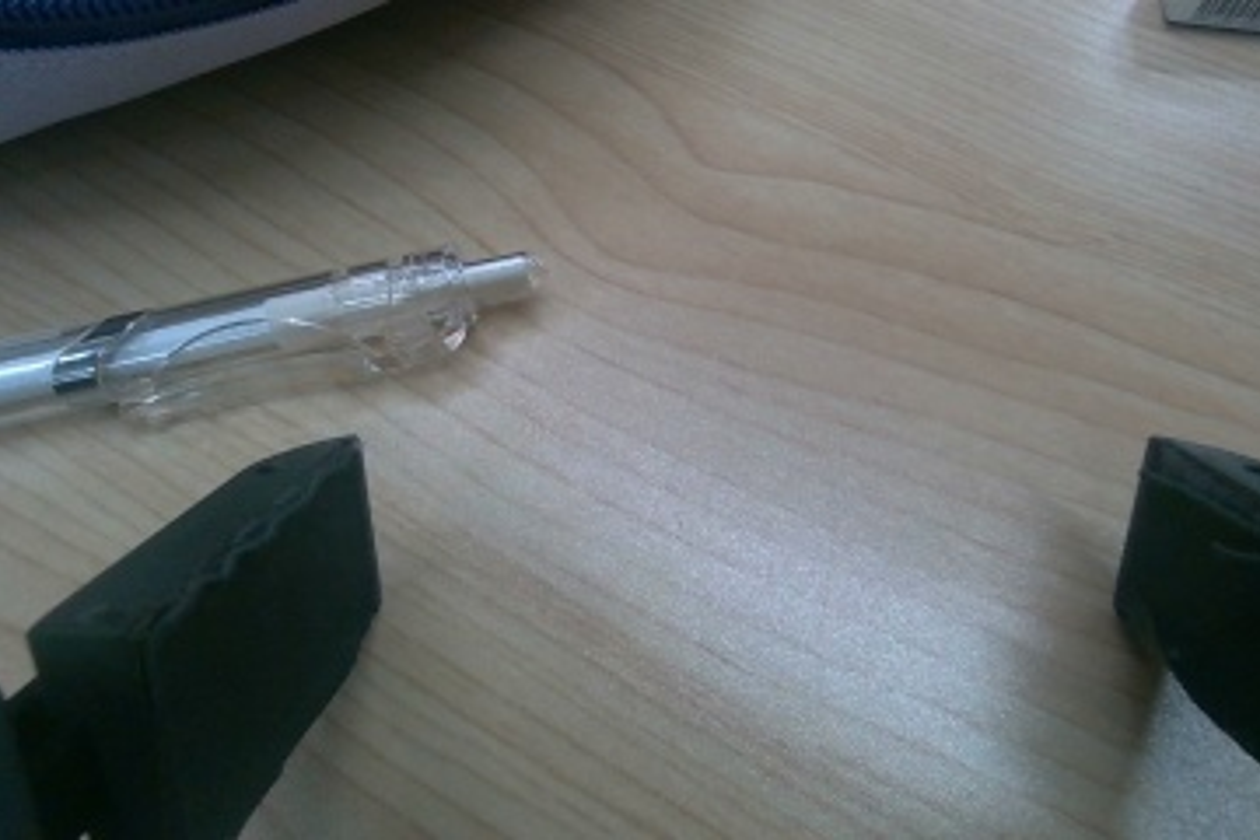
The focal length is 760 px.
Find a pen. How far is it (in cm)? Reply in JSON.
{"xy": [348, 323], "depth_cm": 10.5}
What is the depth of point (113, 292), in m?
0.118
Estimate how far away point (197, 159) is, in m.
0.131
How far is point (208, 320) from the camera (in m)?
0.104
